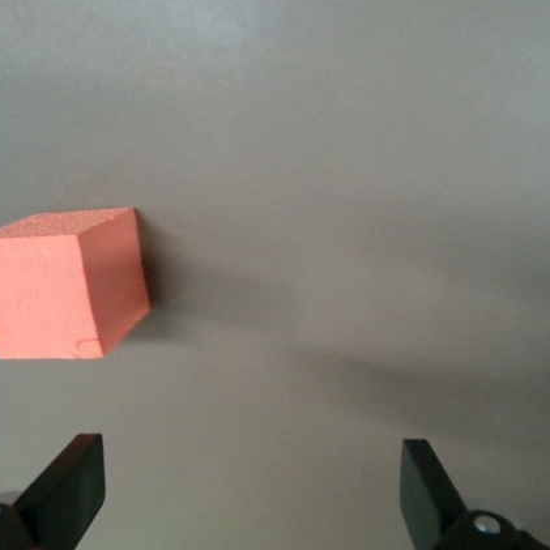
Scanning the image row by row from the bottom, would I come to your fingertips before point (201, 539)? No.
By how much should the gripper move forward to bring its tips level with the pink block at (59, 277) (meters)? 0.074 meters.
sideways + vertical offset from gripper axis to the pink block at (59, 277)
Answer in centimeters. Left by 9.4 centimeters, then up by 5.4 centimeters.
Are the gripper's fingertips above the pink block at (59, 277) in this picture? No.
